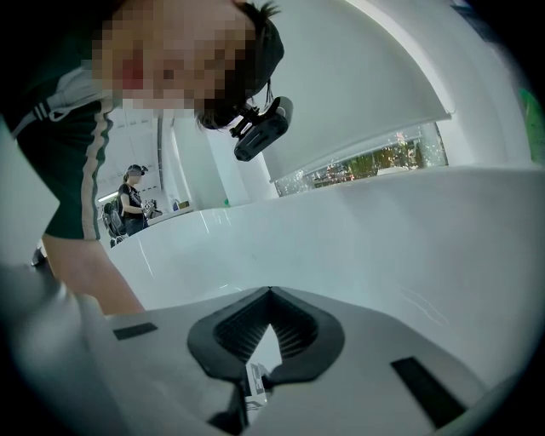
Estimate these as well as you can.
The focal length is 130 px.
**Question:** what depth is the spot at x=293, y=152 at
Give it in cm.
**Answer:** 50.9 centimeters

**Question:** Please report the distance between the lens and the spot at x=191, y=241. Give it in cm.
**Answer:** 59.7 centimeters

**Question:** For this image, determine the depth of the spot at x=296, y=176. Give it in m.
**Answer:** 0.554 meters

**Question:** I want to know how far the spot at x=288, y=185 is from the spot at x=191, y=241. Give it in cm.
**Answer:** 57.2 centimeters

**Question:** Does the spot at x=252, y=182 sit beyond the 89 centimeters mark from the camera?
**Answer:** no

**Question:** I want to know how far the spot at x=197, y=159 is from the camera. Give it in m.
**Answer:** 1.135 meters

